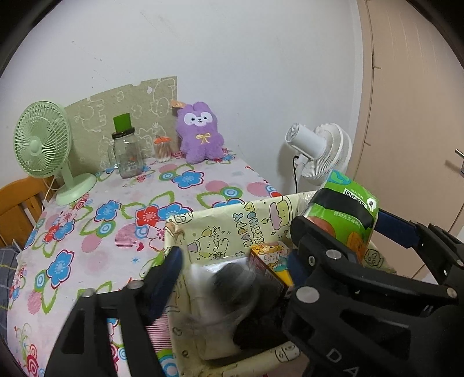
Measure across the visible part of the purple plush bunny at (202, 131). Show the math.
Real size ≈ 11.9 cm
Endpoints: (179, 136), (217, 128)
Size in pixels = sqrt((217 - 179)^2 + (136 - 128)^2) = 39 px
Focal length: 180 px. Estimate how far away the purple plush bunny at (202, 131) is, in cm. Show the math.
Distance from the camera = focal length * real size / size in pixels = 180 * 11.9 / 39 = 54.9 cm
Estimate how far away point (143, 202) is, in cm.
36.5
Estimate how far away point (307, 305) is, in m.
0.042
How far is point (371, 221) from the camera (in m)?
0.103
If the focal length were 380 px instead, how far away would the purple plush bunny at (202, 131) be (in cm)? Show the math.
Distance from the camera = focal length * real size / size in pixels = 380 * 11.9 / 39 = 115.9 cm
